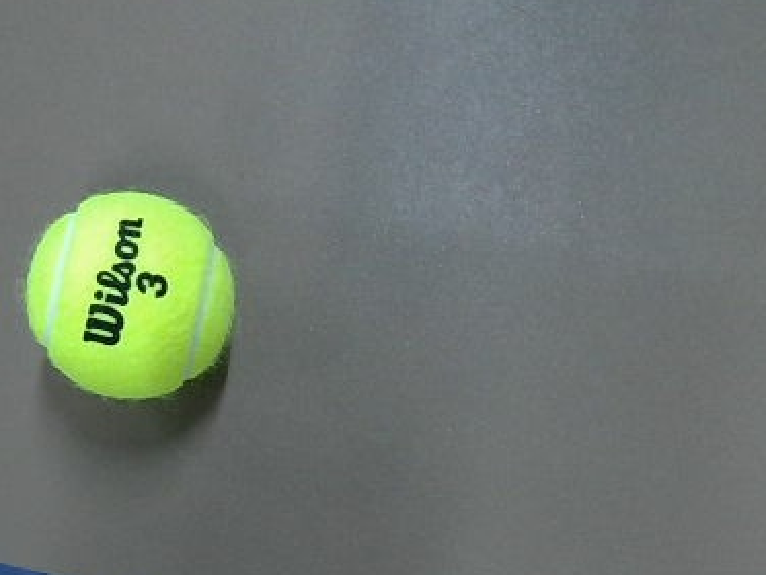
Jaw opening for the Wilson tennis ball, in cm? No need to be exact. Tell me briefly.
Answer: roughly 6 cm
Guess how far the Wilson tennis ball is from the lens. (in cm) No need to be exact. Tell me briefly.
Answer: It's 29 cm away.
